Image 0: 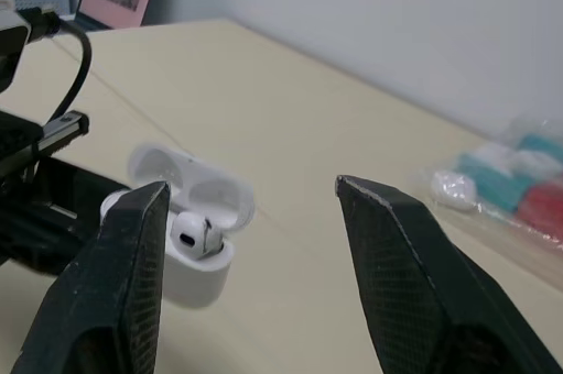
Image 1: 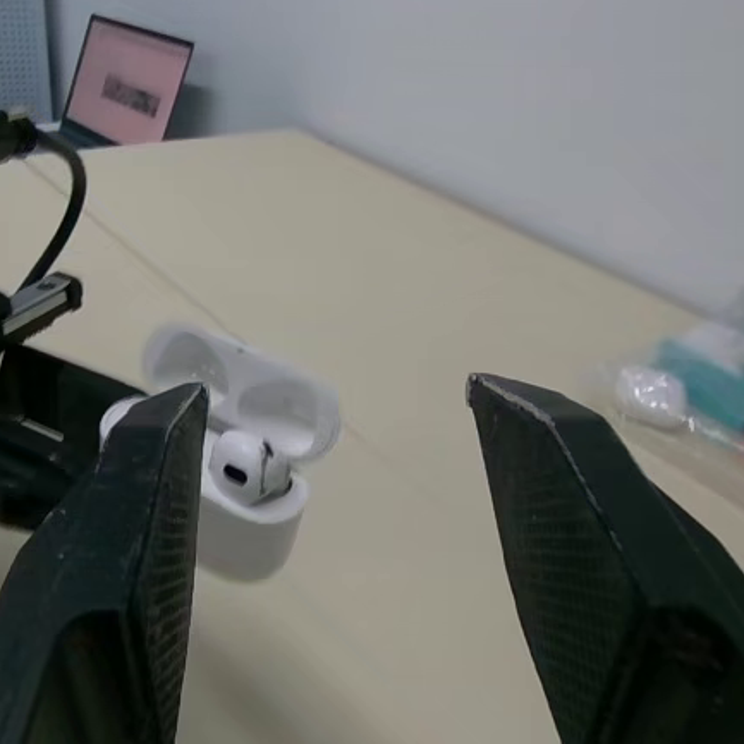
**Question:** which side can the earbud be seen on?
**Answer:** left

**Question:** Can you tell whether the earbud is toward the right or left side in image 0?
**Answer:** left

